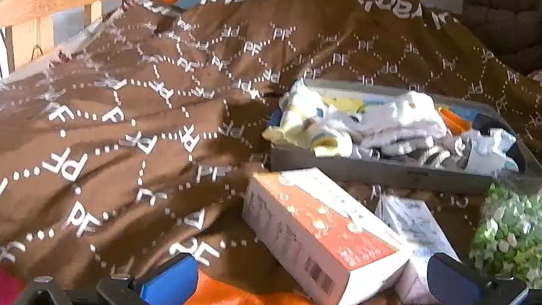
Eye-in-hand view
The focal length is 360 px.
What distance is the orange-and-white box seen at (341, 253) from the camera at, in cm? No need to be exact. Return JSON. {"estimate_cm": 24}
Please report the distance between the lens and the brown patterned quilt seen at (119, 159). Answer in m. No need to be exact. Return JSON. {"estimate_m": 0.29}
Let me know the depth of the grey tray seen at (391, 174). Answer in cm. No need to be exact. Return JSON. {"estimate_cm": 39}
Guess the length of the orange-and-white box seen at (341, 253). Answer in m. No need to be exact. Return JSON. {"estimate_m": 0.14}
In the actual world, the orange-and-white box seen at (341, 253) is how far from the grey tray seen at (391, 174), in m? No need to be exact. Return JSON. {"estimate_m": 0.18}
